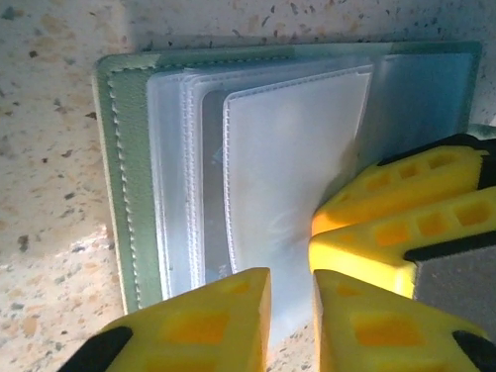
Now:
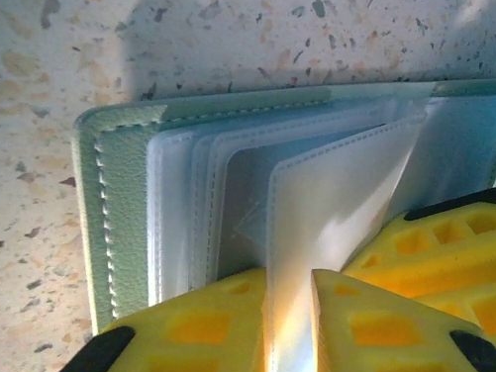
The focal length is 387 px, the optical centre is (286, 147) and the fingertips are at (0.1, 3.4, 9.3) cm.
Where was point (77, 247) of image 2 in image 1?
[100, 169]
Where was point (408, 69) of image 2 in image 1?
[367, 32]
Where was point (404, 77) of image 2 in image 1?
[364, 39]
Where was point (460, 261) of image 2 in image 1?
[418, 190]
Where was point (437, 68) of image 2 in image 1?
[395, 32]
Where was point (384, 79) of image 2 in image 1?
[345, 40]
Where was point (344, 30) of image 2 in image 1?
out of view
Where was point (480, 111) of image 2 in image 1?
[440, 68]
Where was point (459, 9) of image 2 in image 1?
out of view
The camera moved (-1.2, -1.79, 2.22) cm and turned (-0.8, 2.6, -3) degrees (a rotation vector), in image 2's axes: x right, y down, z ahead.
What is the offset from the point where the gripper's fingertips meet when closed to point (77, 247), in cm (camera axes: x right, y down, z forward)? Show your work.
Same point in image 1: (100, 169)
Lens distortion: small
Without the rotation = (100, 169) rotated by (0.8, -2.6, 3) degrees = (77, 154)
Shift in y = 154 − 247 = -93 px
Pixels from centre = 154 − 147 = 7 px
Depth = (focal length × move down − pixels from centre × move ahead) ÷ shift = (387 × (-1.79) − 7 × 2.22) ÷ (-93) = (-692.73 − 15.54) ÷ (-93) = -708.27 ÷ (-93) = 7.6 cm
Right of the camera = (x − centre x) × depth ÷ focal length = (77 − 286) × 7.6 ÷ 387 = -4.1 cm
Down from the camera = (y − centre y) × depth ÷ focal length = (247 − 147) × 7.6 ÷ 387 = 2.0 cm
From the fingertips = (right, down, depth) − fingertips = (-4.1, 2.0, 7.6) − (0.1, 3.4, 9.3) = (-4.2, -1.4, -1.7) cm
Between the fingers? no
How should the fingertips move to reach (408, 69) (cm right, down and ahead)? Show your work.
Same point in image 1: (367, 32)
Lens distortion: small
Without the rotation = (367, 32) rotated by (0.8, -2.6, 3) degrees = (355, 31)
Shift in x = 355 − 408 = -53 px
Pixels from centre = 355 − 286 = 69 px
Depth = (focal length × move right − pixels from centre × move ahead) ÷ shift = (387 × (-1.2) − 69 × 2.22) ÷ (-53) = (-464.4 − 153.18) ÷ (-53) = -617.58 ÷ (-53) = 11.7 cm
Right of the camera = (x − centre x) × depth ÷ focal length = (408 − 286) × 11.7 ÷ 387 = 3.7 cm
Down from the camera = (y − centre y) × depth ÷ focal length = (69 − 147) × 11.7 ÷ 387 = -2.4 cm
From the fingertips = (right, down, depth) − fingertips = (3.7, -2.4, 11.7) − (0.1, 3.4, 9.3) = (3.6, -5.8, 2.4) cm
Between the fingers? no
